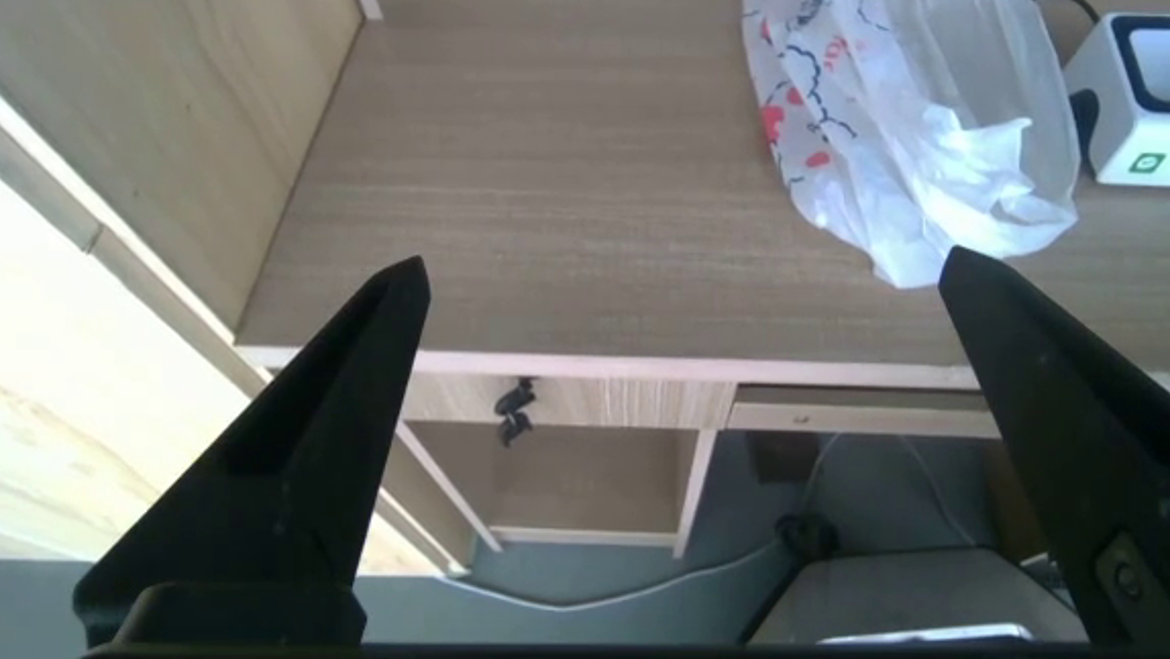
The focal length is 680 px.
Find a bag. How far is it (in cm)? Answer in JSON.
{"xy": [906, 109], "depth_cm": 34.1}
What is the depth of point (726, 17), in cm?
57.3
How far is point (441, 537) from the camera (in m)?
0.85
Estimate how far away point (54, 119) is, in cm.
27.0
